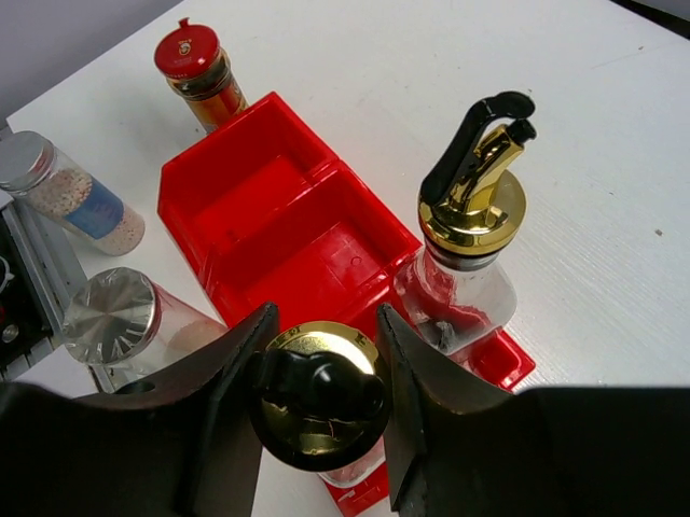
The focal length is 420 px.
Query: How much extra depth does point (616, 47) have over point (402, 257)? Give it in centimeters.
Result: 13.5 cm
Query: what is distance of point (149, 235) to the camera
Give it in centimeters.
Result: 49.2 cm
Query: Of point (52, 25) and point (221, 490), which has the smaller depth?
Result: point (221, 490)
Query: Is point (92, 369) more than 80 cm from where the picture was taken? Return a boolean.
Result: false
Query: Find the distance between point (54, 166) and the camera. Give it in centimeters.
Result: 37.5 cm
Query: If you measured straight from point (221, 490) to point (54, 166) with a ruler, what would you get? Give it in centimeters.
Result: 40.0 cm
